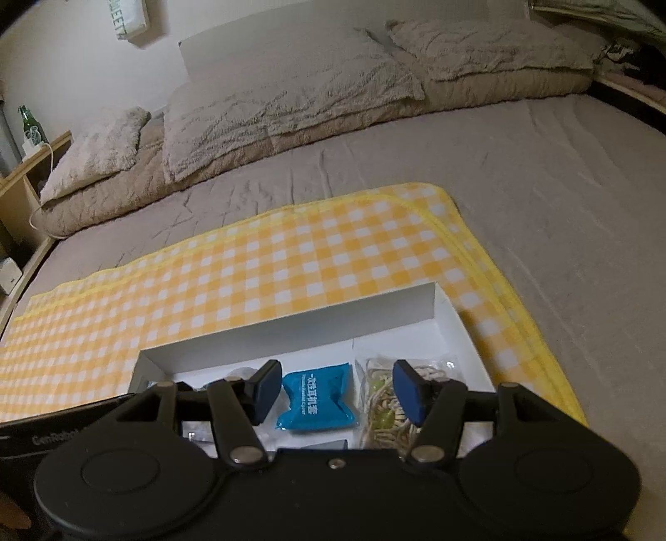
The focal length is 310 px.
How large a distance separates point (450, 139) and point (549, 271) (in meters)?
0.40

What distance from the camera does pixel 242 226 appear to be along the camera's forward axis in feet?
1.59

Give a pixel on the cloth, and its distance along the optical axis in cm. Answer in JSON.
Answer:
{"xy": [291, 257], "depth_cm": 40.7}

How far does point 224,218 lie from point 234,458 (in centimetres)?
53.2

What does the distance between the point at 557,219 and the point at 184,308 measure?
0.54 meters

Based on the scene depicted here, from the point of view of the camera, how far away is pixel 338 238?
0.41 metres

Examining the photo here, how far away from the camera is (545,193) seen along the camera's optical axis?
1.288ft

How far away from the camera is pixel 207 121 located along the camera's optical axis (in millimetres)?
651

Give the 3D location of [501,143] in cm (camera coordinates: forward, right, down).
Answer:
(52.3, 33.1, -30.0)

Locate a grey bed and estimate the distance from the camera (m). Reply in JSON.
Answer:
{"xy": [540, 187], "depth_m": 0.405}

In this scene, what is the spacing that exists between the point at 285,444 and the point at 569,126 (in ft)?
2.83

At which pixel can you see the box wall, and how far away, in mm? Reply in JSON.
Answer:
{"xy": [291, 332], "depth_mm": 287}

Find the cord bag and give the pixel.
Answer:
[384, 410]

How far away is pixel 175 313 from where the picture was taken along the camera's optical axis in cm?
38.2

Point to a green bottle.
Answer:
(27,120)

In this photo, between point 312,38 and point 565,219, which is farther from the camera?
point 312,38

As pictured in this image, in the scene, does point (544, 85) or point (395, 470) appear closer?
point (395, 470)

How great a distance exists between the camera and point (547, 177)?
0.42 metres

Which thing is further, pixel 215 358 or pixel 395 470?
pixel 215 358

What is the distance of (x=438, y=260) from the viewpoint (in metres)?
0.35

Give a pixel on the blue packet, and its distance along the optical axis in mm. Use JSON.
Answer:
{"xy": [317, 400], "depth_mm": 240}

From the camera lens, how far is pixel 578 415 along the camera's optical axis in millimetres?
188

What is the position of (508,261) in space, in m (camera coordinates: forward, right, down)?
(0.326, 0.199, -0.032)
